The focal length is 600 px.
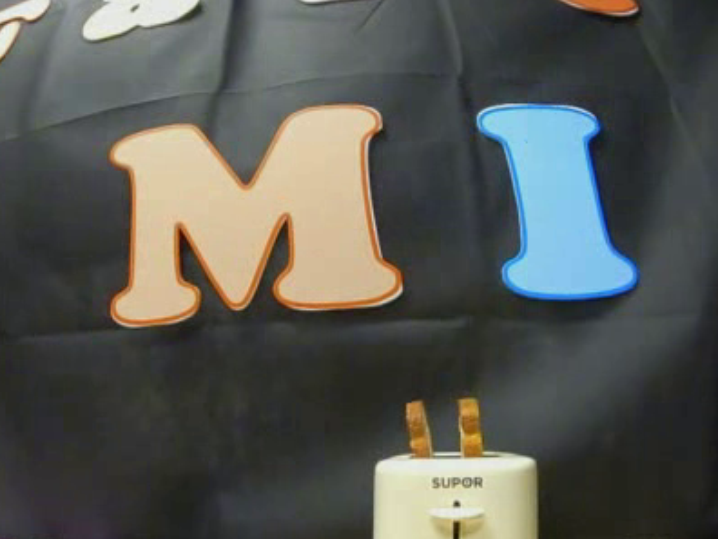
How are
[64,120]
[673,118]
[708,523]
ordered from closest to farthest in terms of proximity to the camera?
[708,523] < [673,118] < [64,120]

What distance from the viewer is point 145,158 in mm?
795

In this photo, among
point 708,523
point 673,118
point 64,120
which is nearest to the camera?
point 708,523

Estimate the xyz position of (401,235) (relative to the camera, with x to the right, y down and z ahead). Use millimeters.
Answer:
(54, -51, 733)

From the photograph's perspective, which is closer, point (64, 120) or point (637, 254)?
point (637, 254)

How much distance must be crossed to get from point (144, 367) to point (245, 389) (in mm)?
152

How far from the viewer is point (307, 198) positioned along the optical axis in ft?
2.47

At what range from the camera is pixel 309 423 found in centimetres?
69.3

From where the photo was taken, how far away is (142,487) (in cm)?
70.0

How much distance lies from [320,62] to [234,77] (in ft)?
0.43

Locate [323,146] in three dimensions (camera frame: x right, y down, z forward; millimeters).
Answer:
(-43, -193, 776)

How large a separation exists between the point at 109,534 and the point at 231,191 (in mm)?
583

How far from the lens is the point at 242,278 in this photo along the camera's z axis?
733 mm

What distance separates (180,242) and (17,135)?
1.529 feet

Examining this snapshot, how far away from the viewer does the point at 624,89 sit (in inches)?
30.62

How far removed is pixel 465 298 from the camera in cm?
70.3

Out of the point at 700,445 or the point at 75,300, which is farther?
the point at 75,300

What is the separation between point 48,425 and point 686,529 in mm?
915

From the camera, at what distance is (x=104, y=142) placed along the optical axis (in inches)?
33.29

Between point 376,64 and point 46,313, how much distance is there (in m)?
0.65

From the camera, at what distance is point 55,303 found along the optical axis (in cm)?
78.3

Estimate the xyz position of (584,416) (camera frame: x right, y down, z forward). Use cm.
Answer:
(27.5, 18.3, 63.4)
